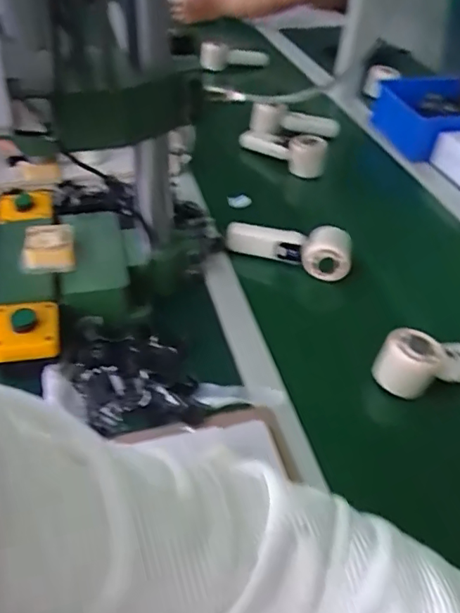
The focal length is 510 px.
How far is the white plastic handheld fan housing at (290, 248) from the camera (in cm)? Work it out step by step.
Opposite edges: (226, 247), (352, 252)
Actual size ≈ 17.8 cm
Size in the image = √((352 − 226)² + (252 − 247)²) = 126 px
Depth = focal length × actual size / size in the image = 510 × 17.8 / 126 = 72.0 cm
